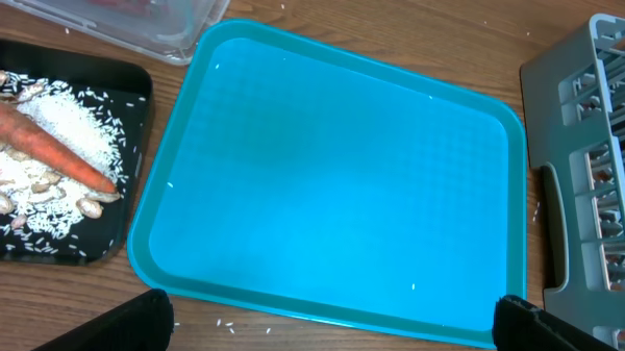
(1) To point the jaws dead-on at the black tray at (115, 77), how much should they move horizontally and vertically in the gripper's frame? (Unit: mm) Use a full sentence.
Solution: To center the black tray at (115, 77) on the tool axis, the gripper moves 212 millimetres to the left and 26 millimetres up.
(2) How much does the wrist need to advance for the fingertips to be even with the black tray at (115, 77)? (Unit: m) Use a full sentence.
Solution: Along where the gripper points, the separation between its tips and the black tray at (115, 77) is 0.268 metres.
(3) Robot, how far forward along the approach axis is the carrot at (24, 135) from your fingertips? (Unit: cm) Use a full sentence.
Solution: To be level with the carrot at (24, 135), the gripper must still advance 20.5 centimetres.
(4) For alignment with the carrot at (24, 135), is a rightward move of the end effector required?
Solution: Nope
